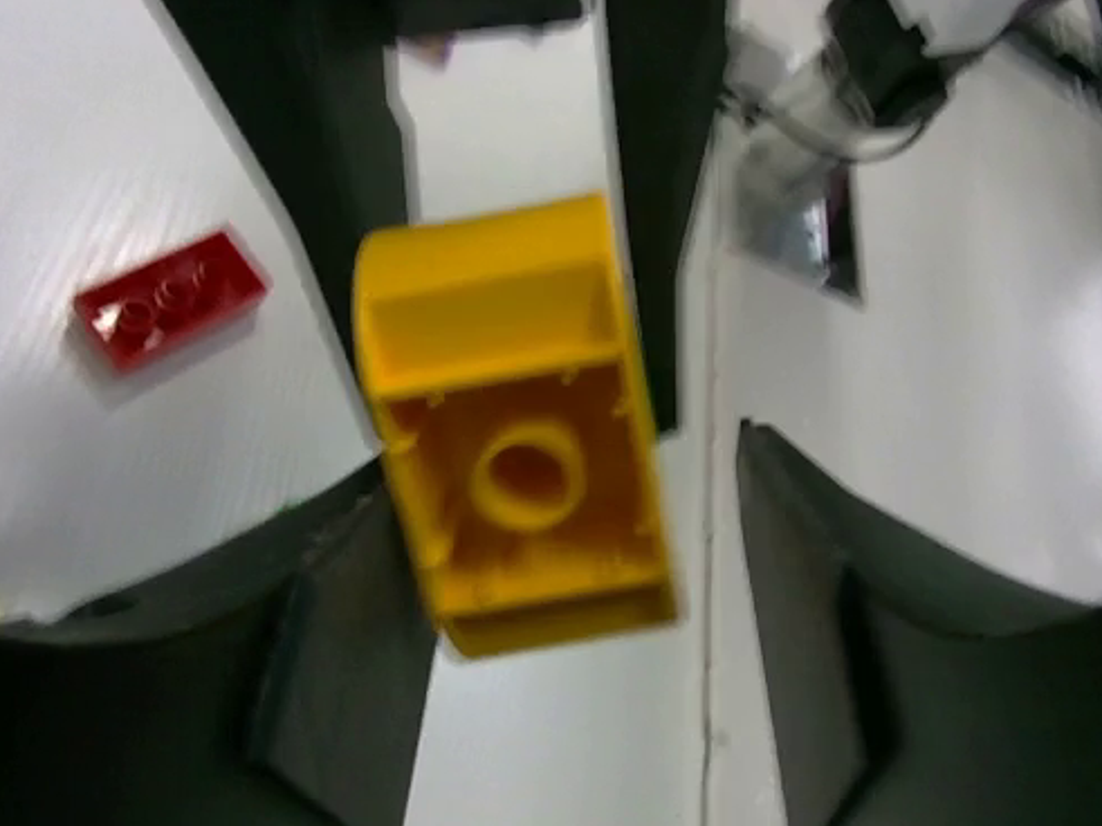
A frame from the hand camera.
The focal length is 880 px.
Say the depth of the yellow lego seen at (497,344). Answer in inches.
4.2 inches
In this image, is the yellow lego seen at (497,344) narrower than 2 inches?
yes
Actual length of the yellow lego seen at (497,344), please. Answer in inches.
2.3 inches
